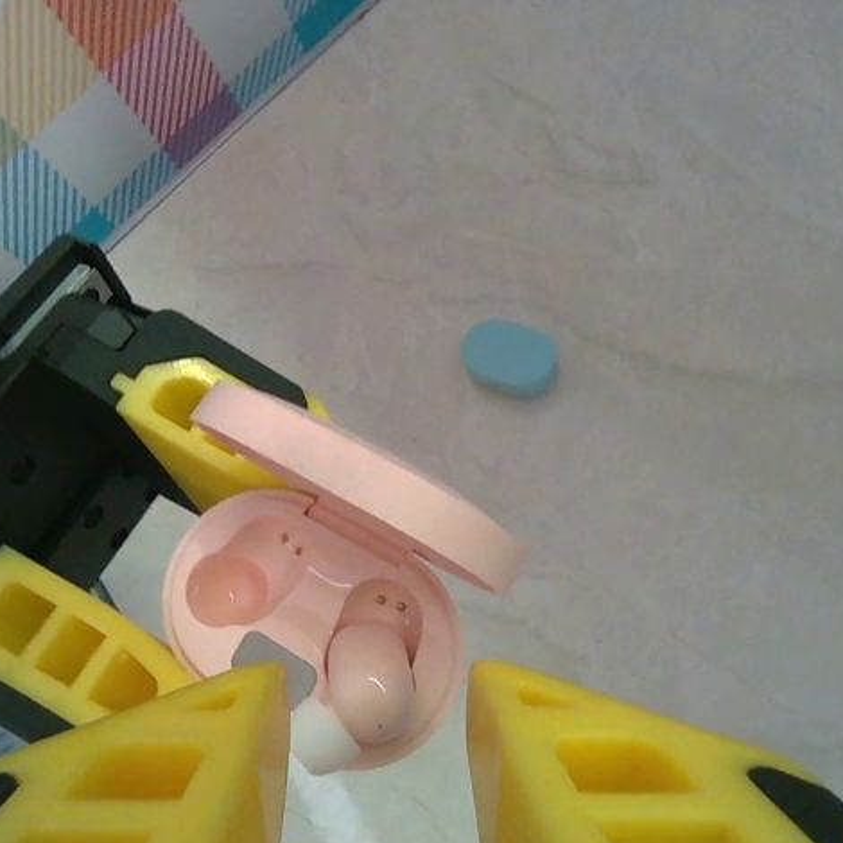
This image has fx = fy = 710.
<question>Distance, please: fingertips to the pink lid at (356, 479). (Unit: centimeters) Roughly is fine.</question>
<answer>Distance is 3 centimeters.</answer>
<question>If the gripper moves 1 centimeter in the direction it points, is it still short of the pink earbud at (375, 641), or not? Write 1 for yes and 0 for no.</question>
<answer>1</answer>
